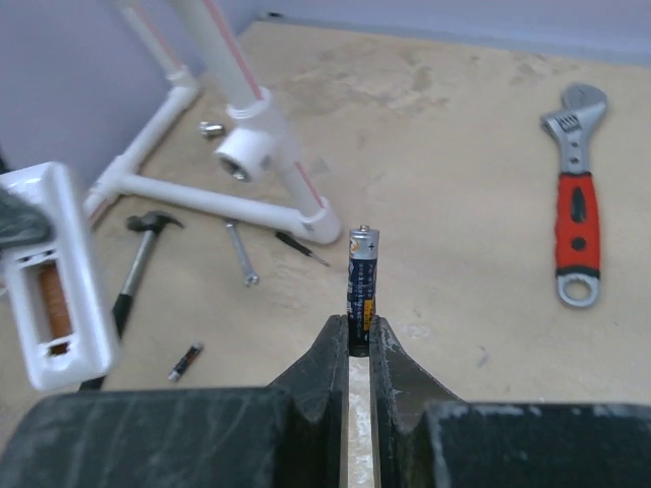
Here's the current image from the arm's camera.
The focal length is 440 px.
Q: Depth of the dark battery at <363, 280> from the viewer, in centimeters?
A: It's 14.1 cm away.
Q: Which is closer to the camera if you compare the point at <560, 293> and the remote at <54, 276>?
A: The remote at <54, 276> is nearer the lens.
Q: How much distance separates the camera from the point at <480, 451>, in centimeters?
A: Close to 3.0 cm.
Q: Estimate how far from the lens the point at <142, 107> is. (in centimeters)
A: It's about 75.1 cm away.
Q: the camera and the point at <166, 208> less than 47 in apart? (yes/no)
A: yes
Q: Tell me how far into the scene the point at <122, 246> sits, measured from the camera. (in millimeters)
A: Its depth is about 594 mm.
